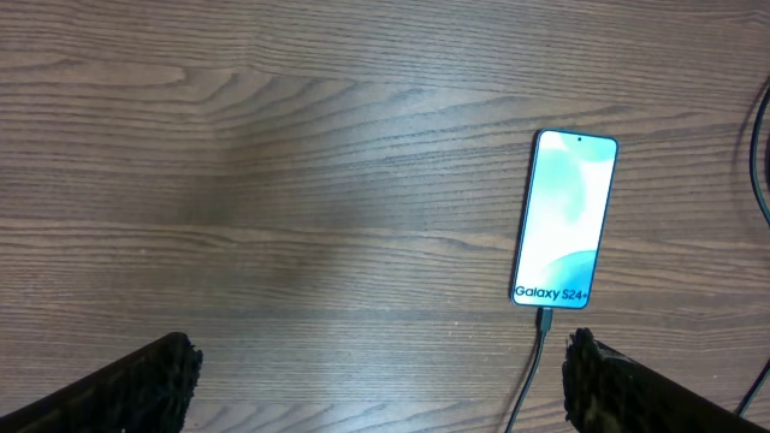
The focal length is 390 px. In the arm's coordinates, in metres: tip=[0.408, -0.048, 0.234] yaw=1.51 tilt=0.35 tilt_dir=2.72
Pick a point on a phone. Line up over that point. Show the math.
Phone: pixel (573, 156)
Going straight down, the gripper lands at: (347, 220)
Error right in the image ≈ 0.193 m
Error up in the image ≈ 0.057 m
Image right, in the arm's axes = (cos(yaw), sin(yaw)) = (cos(1.51), sin(1.51)) = (0.061, 0.998)
Image up, in the arm's axes = (-sin(yaw), cos(yaw)) = (-0.998, 0.061)
Move = error right × image right + error up × image up = 0.193 × (0.061, 0.998) + 0.057 × (-0.998, 0.061) = (-0.045, 0.196) m
New position = tip + move = (0.408, -0.048) + (-0.045, 0.196) = (0.363, 0.148) m
Distance to move = √((-0.045)² + 0.196²) = 0.201 m
Lined up to begin with (within 0.02 m)? 0.201 ≥ 0.02, so no
